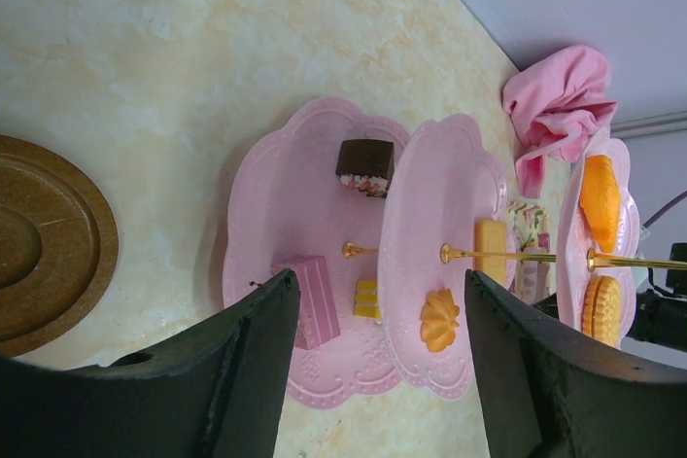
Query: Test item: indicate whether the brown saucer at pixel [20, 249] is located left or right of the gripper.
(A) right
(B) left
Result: (B) left
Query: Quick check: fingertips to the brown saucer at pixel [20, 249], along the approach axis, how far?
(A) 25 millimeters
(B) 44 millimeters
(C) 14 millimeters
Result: (B) 44 millimeters
